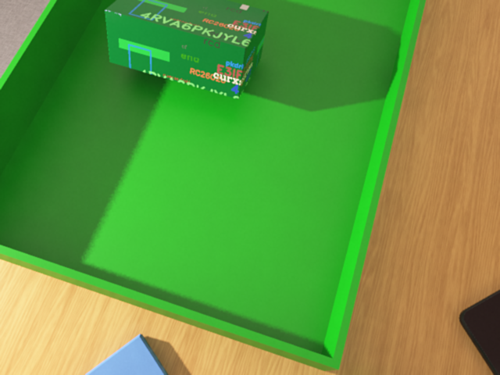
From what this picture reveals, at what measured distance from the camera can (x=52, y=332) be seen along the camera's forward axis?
457 millimetres

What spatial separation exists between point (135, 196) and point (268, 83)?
21.0cm

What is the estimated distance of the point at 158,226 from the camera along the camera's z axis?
49.7 centimetres

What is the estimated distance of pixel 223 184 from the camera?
51.7cm

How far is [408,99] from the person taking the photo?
1.858 feet

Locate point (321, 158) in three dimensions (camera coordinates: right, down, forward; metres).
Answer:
(0.081, -0.032, 0.531)

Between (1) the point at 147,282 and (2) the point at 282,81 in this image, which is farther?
(2) the point at 282,81

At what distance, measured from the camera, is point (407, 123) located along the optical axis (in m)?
0.554

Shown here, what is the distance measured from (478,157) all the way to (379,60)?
0.549 feet

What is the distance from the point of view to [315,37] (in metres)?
0.596

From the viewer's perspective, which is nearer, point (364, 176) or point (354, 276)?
point (354, 276)

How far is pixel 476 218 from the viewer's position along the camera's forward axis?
510 millimetres

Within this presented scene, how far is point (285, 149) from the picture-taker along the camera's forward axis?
1.753ft

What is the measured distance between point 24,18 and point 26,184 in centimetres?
152.6

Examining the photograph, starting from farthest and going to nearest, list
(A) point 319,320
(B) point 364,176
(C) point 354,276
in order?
(B) point 364,176, (A) point 319,320, (C) point 354,276

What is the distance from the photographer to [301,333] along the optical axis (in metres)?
0.458

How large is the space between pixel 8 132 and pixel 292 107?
0.320m

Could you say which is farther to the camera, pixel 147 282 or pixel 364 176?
pixel 364 176

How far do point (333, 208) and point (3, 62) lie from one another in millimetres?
1605

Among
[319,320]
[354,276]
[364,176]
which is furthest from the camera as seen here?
[364,176]

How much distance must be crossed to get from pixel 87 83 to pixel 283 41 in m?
0.249

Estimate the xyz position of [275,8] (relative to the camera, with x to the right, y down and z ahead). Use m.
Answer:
(0.033, -0.236, 0.613)

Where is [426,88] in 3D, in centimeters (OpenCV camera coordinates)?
(21.8, -12.2, 57.3)
